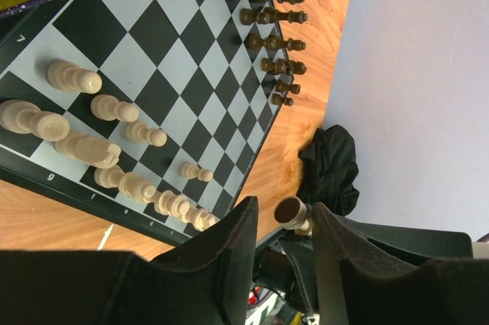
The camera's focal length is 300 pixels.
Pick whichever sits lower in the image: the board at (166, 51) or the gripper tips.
the gripper tips
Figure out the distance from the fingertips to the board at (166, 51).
6.1 inches
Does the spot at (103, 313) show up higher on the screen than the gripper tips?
no
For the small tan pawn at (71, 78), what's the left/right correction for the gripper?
4.3 inches left
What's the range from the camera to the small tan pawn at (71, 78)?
6.0 inches
